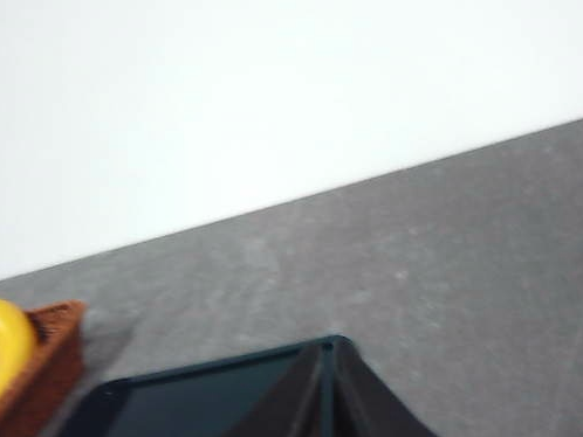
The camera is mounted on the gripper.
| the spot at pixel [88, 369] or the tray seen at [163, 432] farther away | The spot at pixel [88, 369]. |
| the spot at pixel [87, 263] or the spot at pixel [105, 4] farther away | The spot at pixel [87, 263]. |
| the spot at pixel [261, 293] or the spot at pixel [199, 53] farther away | The spot at pixel [199, 53]. |
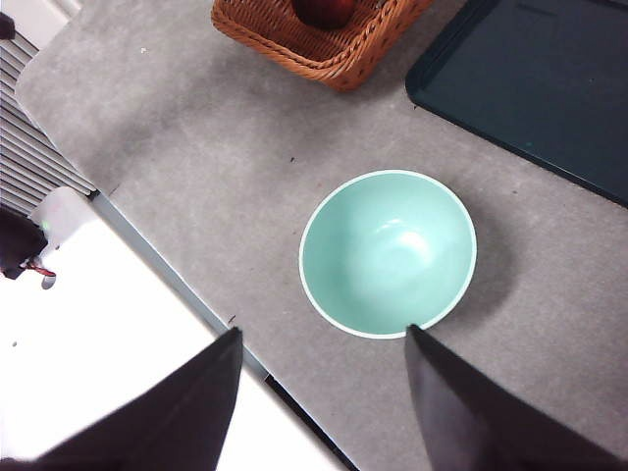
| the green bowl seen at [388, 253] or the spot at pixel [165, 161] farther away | The spot at pixel [165, 161]. |
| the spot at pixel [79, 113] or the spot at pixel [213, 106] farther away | The spot at pixel [79, 113]. |
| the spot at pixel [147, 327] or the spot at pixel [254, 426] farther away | The spot at pixel [147, 327]. |
